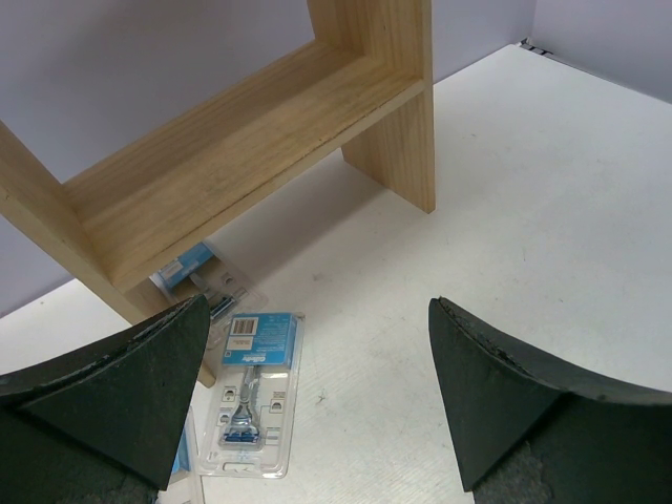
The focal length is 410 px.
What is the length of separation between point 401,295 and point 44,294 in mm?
576

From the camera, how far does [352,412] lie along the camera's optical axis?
0.455m

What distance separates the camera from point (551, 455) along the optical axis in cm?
6.7

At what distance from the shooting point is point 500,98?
74.4 cm

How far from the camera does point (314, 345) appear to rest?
0.515 meters

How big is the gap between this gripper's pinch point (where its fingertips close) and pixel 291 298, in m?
0.421

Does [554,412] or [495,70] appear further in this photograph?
[495,70]

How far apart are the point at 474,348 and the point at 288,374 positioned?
420 mm

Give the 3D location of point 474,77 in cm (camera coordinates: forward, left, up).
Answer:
(80.2, -27.4, 35.1)

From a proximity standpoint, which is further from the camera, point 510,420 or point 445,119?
point 445,119

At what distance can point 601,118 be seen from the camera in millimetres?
661

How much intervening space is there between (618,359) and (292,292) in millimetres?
389

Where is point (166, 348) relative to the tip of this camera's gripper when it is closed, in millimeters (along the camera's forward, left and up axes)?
(-38, 40, -8)

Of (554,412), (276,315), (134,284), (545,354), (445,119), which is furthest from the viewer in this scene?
(445,119)

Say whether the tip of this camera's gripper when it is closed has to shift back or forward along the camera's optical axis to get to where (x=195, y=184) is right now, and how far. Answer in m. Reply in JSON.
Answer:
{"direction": "forward", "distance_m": 0.259}

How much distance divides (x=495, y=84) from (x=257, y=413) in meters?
0.707

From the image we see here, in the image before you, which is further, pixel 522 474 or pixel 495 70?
pixel 495 70

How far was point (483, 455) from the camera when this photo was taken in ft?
0.318

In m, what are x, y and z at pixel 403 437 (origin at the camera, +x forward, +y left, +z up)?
(0.428, -0.073, -0.188)

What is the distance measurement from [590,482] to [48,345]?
0.714 m

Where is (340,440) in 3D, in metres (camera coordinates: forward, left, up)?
(0.438, -0.007, -0.196)

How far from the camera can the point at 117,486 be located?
8.7cm

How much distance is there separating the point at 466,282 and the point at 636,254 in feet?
0.681

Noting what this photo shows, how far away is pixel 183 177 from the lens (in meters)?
0.419

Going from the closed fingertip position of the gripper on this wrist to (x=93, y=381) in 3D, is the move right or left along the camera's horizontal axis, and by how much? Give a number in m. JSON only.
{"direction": "left", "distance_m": 0.041}

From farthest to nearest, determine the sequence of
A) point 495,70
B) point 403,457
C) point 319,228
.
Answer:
1. point 495,70
2. point 319,228
3. point 403,457

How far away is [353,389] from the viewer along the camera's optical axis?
47.1cm
